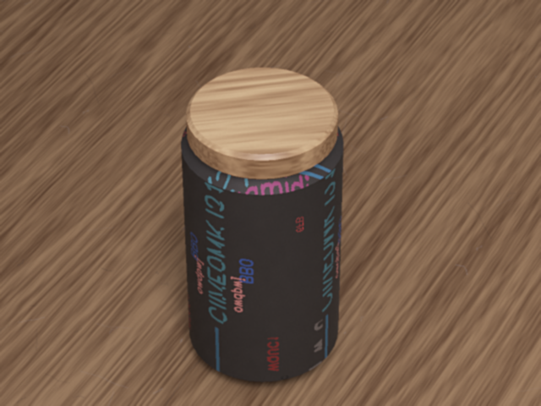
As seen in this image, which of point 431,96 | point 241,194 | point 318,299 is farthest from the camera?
point 431,96

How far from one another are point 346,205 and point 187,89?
0.147 metres

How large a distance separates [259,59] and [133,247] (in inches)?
7.59

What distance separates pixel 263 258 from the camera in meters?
0.871

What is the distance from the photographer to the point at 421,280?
99.2cm

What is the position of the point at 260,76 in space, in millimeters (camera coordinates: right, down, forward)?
(-5, -61, 883)

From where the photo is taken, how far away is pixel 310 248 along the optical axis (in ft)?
2.876

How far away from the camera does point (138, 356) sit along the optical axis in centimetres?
94.7

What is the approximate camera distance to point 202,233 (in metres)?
0.877

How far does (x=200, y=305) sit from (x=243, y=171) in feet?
0.327

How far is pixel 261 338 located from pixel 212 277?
4.2cm

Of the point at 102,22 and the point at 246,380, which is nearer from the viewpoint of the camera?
the point at 246,380

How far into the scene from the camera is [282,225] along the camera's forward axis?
859mm

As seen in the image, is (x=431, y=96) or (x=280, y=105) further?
(x=431, y=96)

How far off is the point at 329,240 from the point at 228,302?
0.059m

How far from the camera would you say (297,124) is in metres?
0.853

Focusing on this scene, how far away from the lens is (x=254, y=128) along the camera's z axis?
85.1 cm

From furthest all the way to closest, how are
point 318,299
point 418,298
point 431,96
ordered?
point 431,96
point 418,298
point 318,299

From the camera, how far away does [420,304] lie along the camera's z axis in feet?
3.206

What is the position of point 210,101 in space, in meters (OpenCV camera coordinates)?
(-0.028, -0.048, 0.867)

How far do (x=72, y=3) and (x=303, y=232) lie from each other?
0.392 m

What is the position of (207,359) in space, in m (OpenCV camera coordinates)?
(-0.032, 0.080, 0.932)
